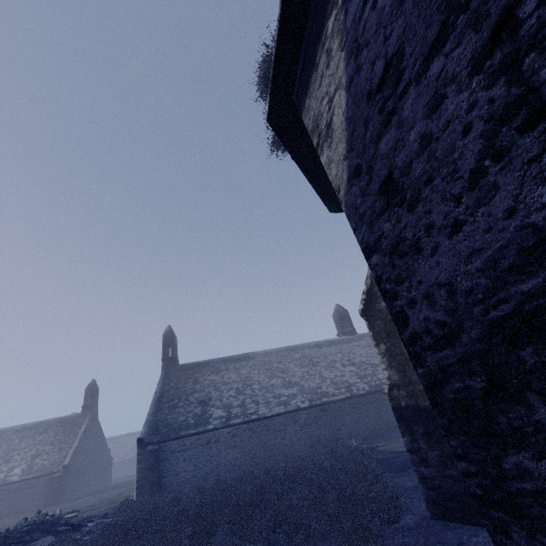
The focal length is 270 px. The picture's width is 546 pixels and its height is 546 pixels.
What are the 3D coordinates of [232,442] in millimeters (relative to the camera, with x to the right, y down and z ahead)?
(-2721, 11369, 18328)

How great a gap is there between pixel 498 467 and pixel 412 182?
238 cm

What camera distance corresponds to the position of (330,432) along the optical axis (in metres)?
19.5

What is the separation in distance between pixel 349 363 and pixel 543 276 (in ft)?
83.9

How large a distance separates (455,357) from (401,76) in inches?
102

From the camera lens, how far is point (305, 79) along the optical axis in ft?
15.1

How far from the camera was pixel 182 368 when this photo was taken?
25766 millimetres

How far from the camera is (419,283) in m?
2.60

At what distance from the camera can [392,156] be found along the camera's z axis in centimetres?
278

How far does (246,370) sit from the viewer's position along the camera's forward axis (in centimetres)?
2483

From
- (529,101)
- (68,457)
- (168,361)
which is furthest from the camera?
(68,457)

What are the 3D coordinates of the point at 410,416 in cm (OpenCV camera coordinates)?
(278, 290, 550)

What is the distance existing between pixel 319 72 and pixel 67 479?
4087 cm

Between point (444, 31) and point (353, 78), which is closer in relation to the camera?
point (444, 31)

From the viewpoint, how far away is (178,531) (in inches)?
266

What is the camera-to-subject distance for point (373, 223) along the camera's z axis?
10.5 ft

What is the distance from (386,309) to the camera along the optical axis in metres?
6.16

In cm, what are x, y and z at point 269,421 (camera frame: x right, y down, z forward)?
(-27, 1046, 1930)

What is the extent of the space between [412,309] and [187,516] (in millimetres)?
8931

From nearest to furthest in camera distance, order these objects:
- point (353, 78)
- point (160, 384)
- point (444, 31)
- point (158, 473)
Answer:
point (444, 31), point (353, 78), point (158, 473), point (160, 384)

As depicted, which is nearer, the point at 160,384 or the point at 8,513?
the point at 160,384

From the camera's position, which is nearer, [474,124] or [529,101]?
[529,101]

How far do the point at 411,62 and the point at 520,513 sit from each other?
3.61 meters
